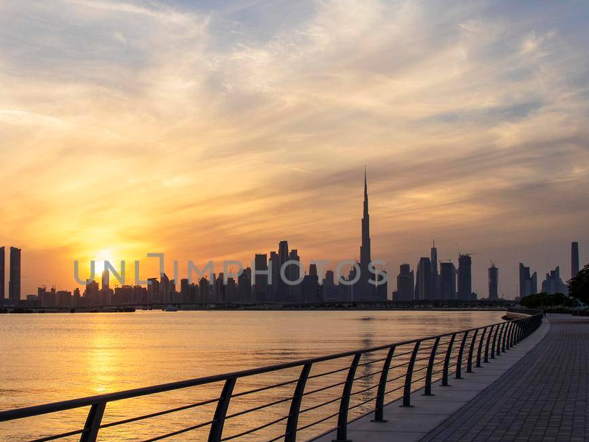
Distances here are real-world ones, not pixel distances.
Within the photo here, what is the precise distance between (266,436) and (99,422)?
41.4ft

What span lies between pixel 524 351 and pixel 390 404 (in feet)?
65.6

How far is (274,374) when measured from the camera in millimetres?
34489

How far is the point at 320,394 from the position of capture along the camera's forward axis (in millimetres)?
26891

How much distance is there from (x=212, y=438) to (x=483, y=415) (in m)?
8.47

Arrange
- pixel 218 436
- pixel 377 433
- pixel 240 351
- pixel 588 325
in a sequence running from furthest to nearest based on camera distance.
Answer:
pixel 588 325 > pixel 240 351 > pixel 377 433 > pixel 218 436

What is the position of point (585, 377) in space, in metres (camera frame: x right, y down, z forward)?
(7.59, 4.13, 22.75)

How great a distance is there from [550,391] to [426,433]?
7513 millimetres

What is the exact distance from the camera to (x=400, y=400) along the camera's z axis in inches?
669

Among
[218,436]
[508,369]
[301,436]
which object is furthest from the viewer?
[508,369]

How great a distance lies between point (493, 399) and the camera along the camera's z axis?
688 inches

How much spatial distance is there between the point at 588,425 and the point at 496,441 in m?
2.54

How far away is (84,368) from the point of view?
4956cm

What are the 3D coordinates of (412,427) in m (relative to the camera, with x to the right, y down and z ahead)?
(1.85, 3.26, 13.41)

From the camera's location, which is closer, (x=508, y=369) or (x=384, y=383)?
(x=384, y=383)

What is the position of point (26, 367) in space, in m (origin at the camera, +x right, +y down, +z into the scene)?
(-16.16, 8.83, 49.90)

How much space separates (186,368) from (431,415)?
104 feet

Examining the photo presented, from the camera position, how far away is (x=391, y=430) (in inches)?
514

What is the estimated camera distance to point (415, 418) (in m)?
14.5

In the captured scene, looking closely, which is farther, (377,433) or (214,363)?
(214,363)

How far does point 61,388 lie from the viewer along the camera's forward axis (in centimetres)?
3541

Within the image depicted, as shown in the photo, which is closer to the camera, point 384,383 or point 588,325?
point 384,383

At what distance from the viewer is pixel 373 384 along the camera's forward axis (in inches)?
1198
